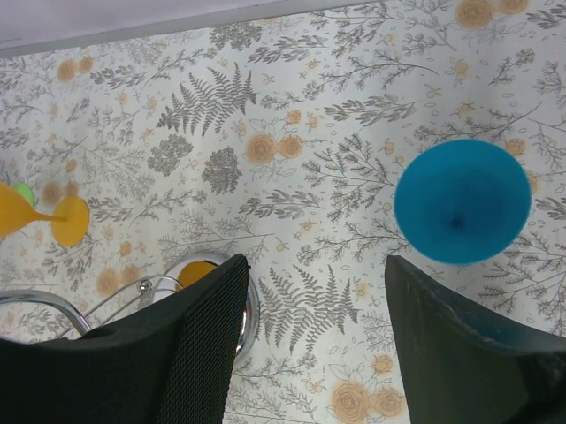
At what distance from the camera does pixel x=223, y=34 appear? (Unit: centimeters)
54.0 centimeters

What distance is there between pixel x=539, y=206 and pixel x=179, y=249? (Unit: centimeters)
42.7 centimeters

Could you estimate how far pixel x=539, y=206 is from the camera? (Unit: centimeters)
35.8 centimeters

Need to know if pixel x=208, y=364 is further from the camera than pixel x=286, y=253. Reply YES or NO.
NO

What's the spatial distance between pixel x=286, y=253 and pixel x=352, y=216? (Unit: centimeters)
9.1 centimeters

